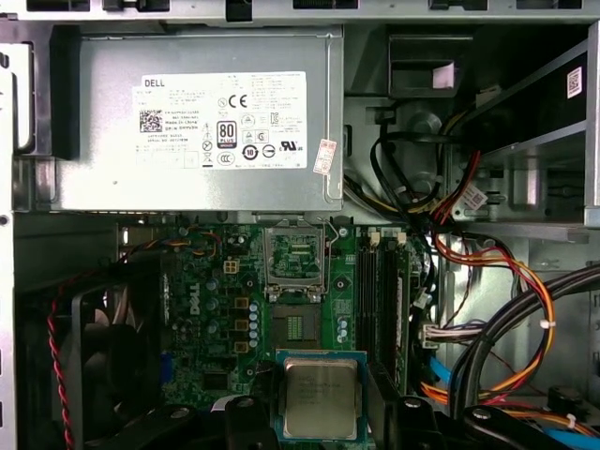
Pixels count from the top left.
Give me the depth of the cpu near [322, 399].
A) 27.5 cm B) 4.4 cm C) 14.9 cm D) 8.1 cm
C
please estimate depth for the open socket near [298, 325]
A) 66.4 cm B) 30.8 cm
B
distance camera the motherboard near [215, 310]
A) 30.8 cm B) 63.7 cm
A
Give the depth of the point at [26, 22] relative to the camera.
A) 27.0 cm B) 15.3 cm
B
Could you check which is nearer to the camera, the point at [485, 411] or the point at [372, 409]?
A) the point at [485, 411] B) the point at [372, 409]
A
What's the distance to the point at [569, 253] from the camera position?
A) 26.1 cm B) 41.7 cm C) 16.4 cm D) 66.7 cm
A
How do the point at [389, 323] and the point at [81, 278] compare, which is closer to the camera?
A) the point at [81, 278] B) the point at [389, 323]
A
